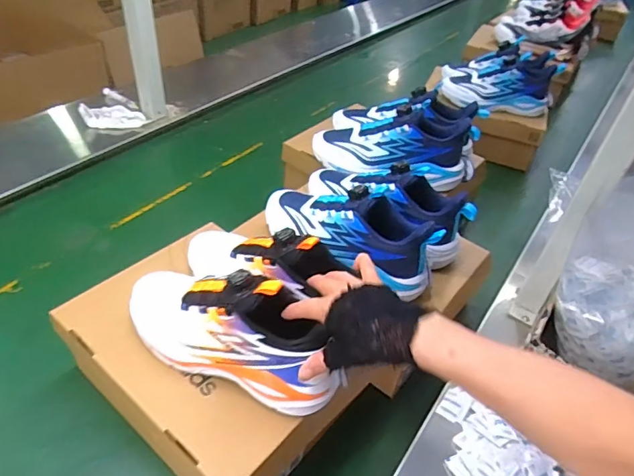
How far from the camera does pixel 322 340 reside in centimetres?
43.9

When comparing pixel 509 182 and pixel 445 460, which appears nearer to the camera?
pixel 445 460

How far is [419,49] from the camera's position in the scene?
1629 mm

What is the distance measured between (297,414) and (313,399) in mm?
26

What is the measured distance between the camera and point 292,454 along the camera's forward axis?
1.804ft

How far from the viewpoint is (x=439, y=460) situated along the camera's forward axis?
565 mm

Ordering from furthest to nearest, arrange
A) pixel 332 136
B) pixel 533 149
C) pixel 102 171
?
pixel 533 149, pixel 102 171, pixel 332 136

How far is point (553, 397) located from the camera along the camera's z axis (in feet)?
1.057

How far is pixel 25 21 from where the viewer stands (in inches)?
85.61

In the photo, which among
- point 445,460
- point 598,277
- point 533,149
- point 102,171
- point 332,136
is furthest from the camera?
point 533,149

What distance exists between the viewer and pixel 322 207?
2.092ft

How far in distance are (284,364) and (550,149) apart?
1131 mm

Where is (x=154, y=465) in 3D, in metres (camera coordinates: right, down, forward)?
(-0.196, 0.274, 0.568)

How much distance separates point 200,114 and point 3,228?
51.4cm

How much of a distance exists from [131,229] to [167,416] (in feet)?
1.583

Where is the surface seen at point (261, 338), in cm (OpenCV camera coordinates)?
(-5.3, 9.7, 45.5)

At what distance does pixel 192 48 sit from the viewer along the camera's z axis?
219.5 centimetres

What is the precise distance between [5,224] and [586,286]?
96.0cm

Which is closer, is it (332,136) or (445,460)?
(445,460)

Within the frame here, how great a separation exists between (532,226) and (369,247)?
0.487 metres

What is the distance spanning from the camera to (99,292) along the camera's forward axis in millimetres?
593

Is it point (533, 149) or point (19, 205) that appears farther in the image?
point (533, 149)

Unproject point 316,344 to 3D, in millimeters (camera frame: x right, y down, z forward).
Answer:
(0, 99, 441)
